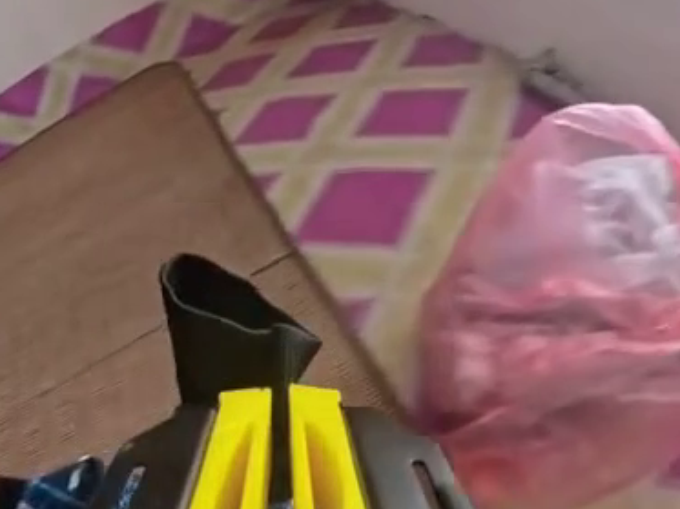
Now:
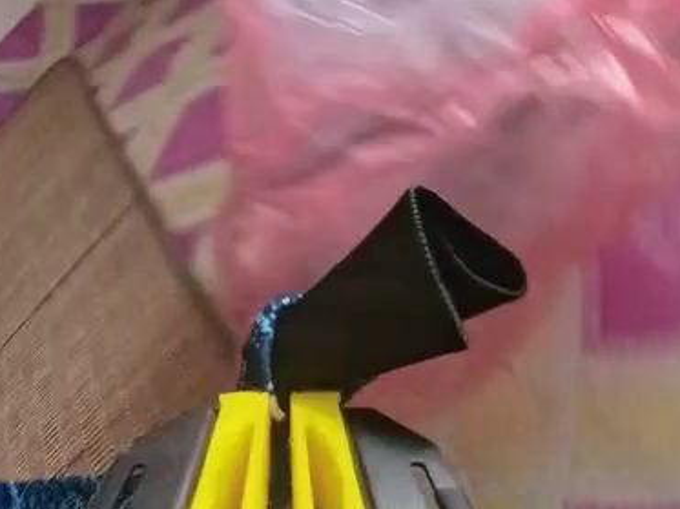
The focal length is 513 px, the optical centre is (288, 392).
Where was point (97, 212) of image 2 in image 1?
[264, 258]
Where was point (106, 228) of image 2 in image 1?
[282, 281]
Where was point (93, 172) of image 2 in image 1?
[248, 211]
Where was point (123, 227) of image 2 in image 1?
[304, 286]
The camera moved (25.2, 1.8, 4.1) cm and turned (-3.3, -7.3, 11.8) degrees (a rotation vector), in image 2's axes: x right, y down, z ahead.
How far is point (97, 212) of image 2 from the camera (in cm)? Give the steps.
In image 1: (264, 258)
Lens distortion: too large to triangulate
Estimated depth: about 59.8 cm
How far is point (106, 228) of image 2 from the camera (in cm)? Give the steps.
In image 1: (282, 281)
Lens distortion: too large to triangulate
Estimated depth: about 56.4 cm
